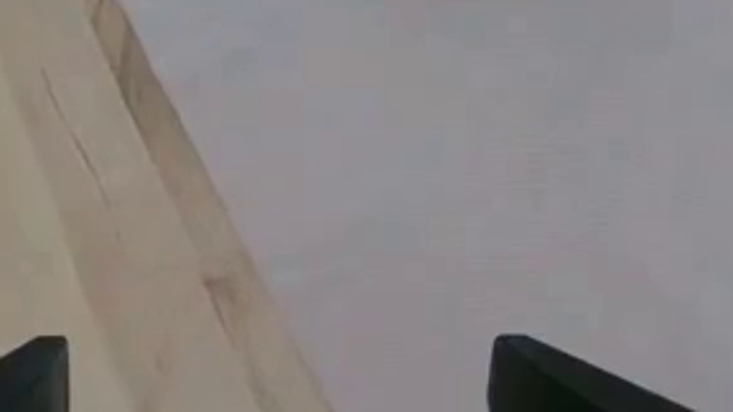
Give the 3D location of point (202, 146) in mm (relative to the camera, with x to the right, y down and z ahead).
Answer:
(-66, -24, 327)

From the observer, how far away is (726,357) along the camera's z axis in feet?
0.900

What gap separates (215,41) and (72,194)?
87mm

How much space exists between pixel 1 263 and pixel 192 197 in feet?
0.292

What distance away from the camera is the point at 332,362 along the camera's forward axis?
293 mm

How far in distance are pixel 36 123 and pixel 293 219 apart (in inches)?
5.05

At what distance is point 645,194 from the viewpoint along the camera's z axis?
0.293 metres

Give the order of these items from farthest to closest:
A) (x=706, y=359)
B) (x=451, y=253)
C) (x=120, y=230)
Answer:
(x=120, y=230) → (x=451, y=253) → (x=706, y=359)

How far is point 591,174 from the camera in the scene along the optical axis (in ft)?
0.978

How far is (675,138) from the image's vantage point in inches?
11.70

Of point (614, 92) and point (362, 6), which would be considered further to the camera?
point (362, 6)

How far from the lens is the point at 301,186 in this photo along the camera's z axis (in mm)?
314

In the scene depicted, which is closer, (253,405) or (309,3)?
(253,405)

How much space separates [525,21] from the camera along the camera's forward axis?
319 millimetres

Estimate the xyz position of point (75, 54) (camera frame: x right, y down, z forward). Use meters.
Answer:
(-0.129, -0.067, 0.352)

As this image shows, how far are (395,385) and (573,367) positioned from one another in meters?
0.191

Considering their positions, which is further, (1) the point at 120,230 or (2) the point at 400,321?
(1) the point at 120,230

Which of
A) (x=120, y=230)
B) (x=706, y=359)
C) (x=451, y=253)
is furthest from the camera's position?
(x=120, y=230)

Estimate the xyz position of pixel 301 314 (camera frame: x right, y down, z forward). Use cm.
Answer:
(-2.4, 3.9, 29.9)

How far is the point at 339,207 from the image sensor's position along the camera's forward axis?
0.309 metres

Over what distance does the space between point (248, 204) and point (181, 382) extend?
7.2 centimetres

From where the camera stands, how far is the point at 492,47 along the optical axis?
12.52 inches

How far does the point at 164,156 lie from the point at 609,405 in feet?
0.872
